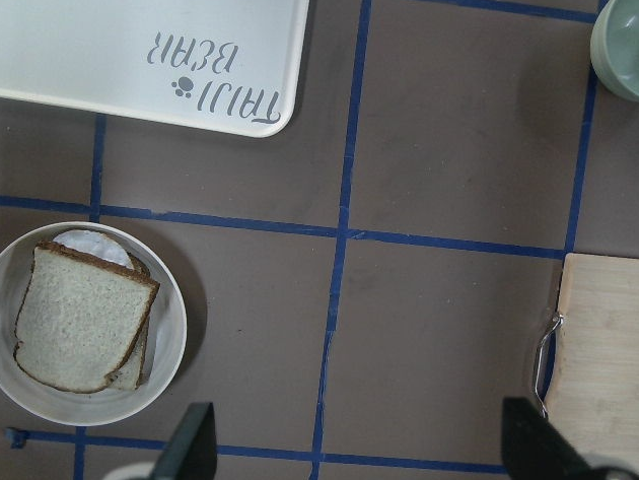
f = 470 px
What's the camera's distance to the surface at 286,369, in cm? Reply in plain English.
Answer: The range from the camera to the surface at 286,369 is 48.1 cm.
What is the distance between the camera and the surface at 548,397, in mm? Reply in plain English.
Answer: The camera is separated from the surface at 548,397 by 491 mm.
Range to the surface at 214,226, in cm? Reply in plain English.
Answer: The surface at 214,226 appears at a camera distance of 46.6 cm.
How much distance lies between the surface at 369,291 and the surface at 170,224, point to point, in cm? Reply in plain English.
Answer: In the real scene, the surface at 369,291 and the surface at 170,224 are separated by 20.8 cm, point to point.
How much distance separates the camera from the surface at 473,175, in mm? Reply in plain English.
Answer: From the viewpoint of this photo, the surface at 473,175 is 471 mm away.
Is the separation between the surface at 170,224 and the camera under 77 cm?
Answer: yes
